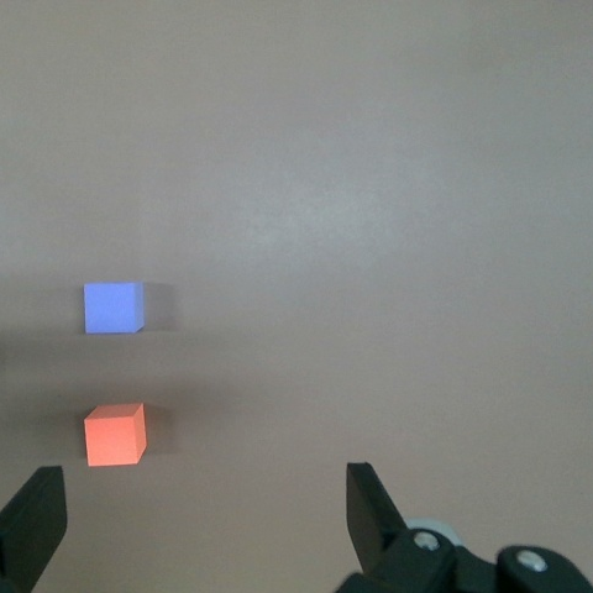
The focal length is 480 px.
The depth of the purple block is 0.57 m.
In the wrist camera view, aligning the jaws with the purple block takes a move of 0.13 m to the left and 0.00 m up.
